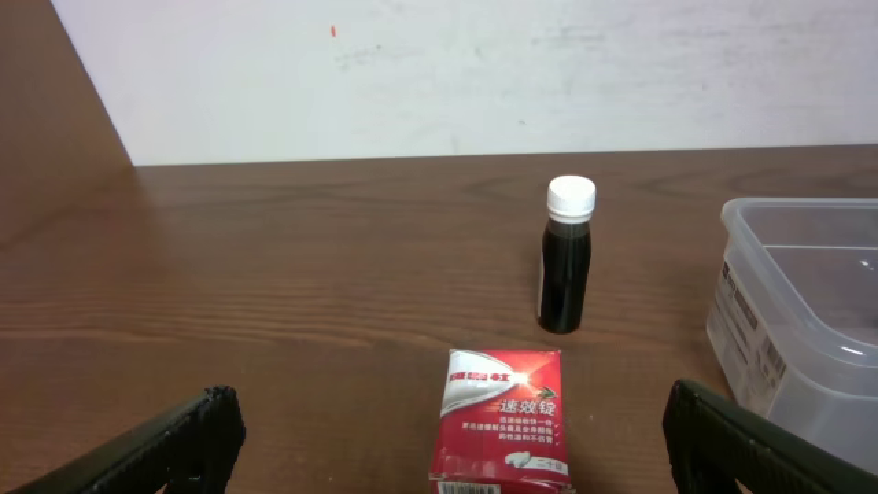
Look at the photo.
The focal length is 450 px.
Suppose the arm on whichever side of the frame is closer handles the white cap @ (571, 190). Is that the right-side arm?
yes

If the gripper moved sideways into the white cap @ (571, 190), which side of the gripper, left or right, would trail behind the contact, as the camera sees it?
left

